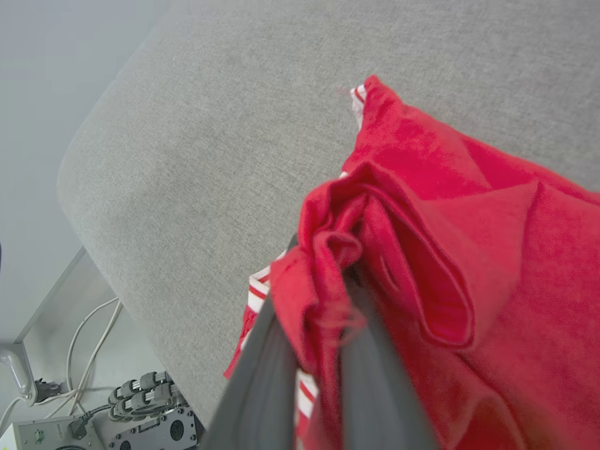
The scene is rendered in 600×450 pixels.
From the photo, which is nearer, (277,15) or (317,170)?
(317,170)

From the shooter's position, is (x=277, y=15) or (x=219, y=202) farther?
(x=277, y=15)

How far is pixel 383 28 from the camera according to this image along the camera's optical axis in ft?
0.736

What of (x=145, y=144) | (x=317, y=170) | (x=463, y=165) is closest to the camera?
(x=463, y=165)

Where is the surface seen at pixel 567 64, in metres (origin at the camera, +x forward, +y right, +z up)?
(0.152, 0.145, 0.087)

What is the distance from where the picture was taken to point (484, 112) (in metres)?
0.163

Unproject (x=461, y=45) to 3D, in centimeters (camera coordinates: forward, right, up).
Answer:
(18.6, 10.3, 11.5)

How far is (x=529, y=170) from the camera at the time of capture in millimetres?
131

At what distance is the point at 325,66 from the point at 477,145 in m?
0.142

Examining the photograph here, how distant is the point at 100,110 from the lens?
42.8 cm

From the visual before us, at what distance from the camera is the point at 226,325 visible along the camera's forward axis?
207mm

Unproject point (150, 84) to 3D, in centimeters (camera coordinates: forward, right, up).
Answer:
(37.0, -18.0, 16.9)

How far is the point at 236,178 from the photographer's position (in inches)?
9.36

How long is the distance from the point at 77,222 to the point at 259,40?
0.288 metres

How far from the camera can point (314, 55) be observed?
0.246 meters

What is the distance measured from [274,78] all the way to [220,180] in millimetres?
99

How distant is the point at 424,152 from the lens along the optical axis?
13.8cm

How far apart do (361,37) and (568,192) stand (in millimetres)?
183

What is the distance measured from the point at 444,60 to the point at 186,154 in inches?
8.65

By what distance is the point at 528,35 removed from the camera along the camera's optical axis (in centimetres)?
16.9

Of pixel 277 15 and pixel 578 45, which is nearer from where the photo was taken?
pixel 578 45

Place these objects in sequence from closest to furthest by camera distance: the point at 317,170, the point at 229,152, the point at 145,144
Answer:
the point at 317,170
the point at 229,152
the point at 145,144
